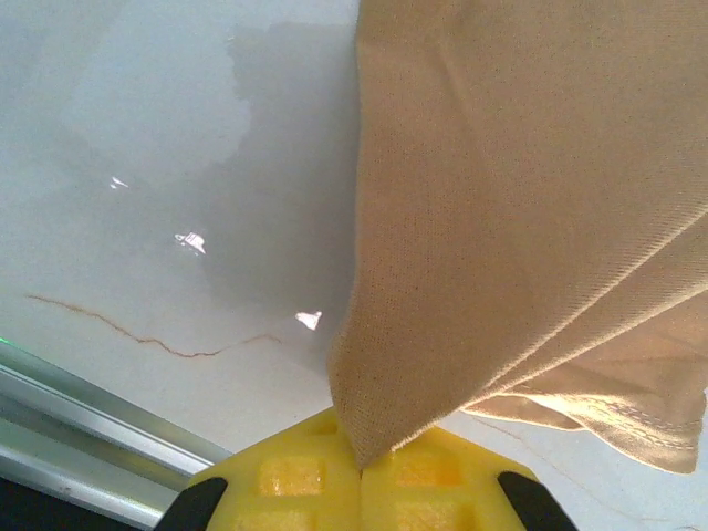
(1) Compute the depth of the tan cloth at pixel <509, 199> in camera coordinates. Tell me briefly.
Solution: Roughly 10.5 cm from the viewpoint.
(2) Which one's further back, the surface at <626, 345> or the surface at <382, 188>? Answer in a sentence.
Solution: I think the surface at <626, 345>.
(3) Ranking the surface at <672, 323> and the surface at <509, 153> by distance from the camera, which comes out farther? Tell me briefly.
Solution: the surface at <672, 323>
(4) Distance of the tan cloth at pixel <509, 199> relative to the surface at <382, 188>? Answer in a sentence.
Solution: It's about 3.1 cm.
